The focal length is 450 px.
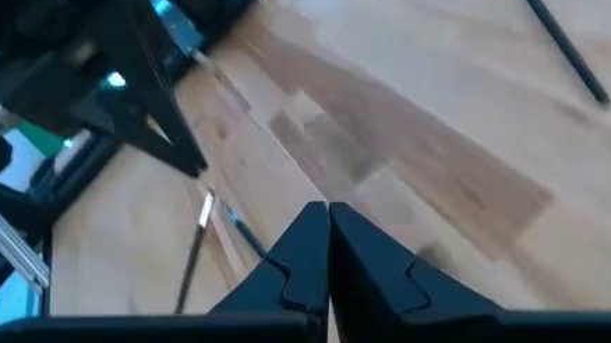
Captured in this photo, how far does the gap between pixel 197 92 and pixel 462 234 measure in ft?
1.225

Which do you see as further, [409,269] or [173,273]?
[173,273]

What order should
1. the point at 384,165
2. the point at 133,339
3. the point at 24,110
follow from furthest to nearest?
1. the point at 384,165
2. the point at 24,110
3. the point at 133,339

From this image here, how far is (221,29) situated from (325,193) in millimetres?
327

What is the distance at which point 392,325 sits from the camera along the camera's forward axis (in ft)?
0.207

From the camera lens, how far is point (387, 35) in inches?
14.10

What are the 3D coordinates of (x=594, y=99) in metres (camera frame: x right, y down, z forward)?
(0.146, -0.036, 0.231)

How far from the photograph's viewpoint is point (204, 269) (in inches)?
14.11

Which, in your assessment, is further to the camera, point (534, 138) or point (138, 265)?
point (138, 265)

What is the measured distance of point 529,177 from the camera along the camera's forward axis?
23.3 cm

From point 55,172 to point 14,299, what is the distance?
17.5 cm

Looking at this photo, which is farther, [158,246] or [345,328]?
[158,246]

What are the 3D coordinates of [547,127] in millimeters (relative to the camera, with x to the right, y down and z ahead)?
(126, -23, 240)

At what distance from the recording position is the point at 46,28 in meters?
0.178

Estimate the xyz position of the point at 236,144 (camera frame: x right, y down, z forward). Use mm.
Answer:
(-64, -25, 418)

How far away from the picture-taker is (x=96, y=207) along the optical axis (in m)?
0.541

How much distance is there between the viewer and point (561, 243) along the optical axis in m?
0.211

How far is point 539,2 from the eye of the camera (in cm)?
27.9

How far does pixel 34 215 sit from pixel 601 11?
0.621m

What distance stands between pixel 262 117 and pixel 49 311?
0.318 metres

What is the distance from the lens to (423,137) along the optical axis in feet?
0.944

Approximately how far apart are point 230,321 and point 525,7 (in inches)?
12.21

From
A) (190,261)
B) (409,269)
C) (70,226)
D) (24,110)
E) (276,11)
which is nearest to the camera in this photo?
(409,269)
